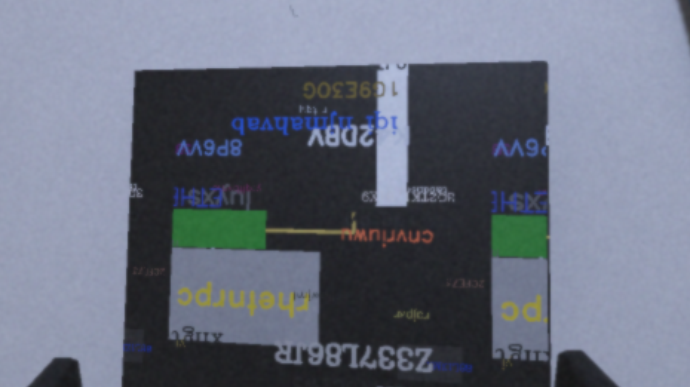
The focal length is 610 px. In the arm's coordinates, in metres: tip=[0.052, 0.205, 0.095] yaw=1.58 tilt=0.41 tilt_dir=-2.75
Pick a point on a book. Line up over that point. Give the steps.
Book: at (339, 297)
Spot straight below the gripper: (345, 333)
Error right in the image ~ -0.002 m
Error up in the image ~ 0.011 m
Image right, in the arm's axes = (cos(yaw), sin(yaw)) = (cos(1.58), sin(1.58)) = (-0.009, 1.000)
Image up, in the arm's axes = (-sin(yaw), cos(yaw)) = (-1.000, -0.009)
Move = error right * image right + error up * image up = -0.002 * (-0.009, 1.000) + 0.011 * (-1.000, -0.009) = (-0.011, -0.002) m
Target = tip + move = (0.052, 0.205) + (-0.011, -0.002) = (0.041, 0.203) m
Distance to move = sqrt((-0.011)**2 + (-0.002)**2) = 0.011 m
Lined up to begin with (within 0.02 m)? 0.011 < 0.02, so yes
